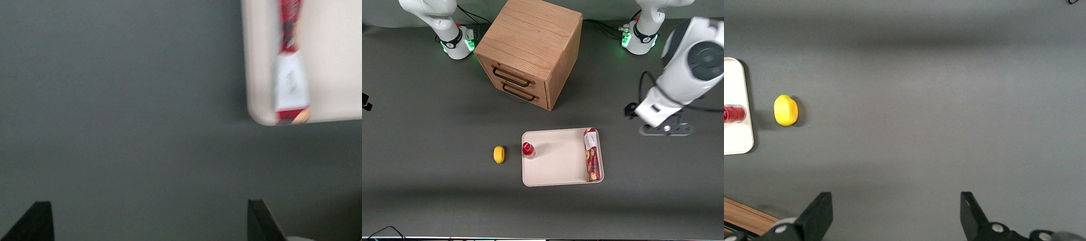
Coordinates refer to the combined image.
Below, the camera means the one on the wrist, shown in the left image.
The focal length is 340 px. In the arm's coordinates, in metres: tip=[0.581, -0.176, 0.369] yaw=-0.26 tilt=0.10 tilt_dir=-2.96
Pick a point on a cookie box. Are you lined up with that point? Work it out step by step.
Cookie box: at (290, 22)
Going straight down, the gripper lands at: (184, 80)
Error right in the picture ≈ 0.137 m
Error up in the picture ≈ 0.087 m
Picture right, in the arm's axes = (cos(yaw), sin(yaw)) = (cos(-0.26), sin(-0.26)) = (0.966, -0.257)
Picture up, in the arm's axes = (-sin(yaw), cos(yaw)) = (0.257, 0.966)
Move = error right × picture right + error up × picture up = 0.137 × (0.966, -0.257) + 0.087 × (0.257, 0.966) = (0.155, 0.049) m
Target = tip + move = (0.581, -0.176) + (0.155, 0.049) = (0.736, -0.127) m
Distance to move = √(0.155² + 0.049²) = 0.163 m
Lined up (within 0.02 m)? 0.163 ≥ 0.02, so no
